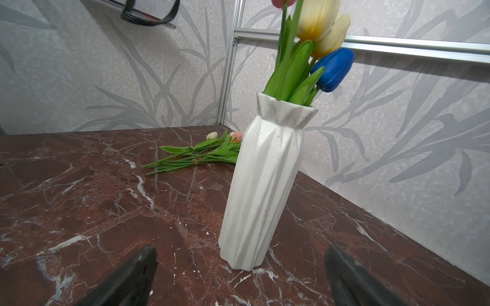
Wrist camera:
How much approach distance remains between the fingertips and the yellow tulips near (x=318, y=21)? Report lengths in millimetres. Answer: 131 mm.
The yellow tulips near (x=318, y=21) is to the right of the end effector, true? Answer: Yes.
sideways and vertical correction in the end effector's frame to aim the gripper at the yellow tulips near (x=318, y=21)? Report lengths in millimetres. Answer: Right 76 mm, up 119 mm.
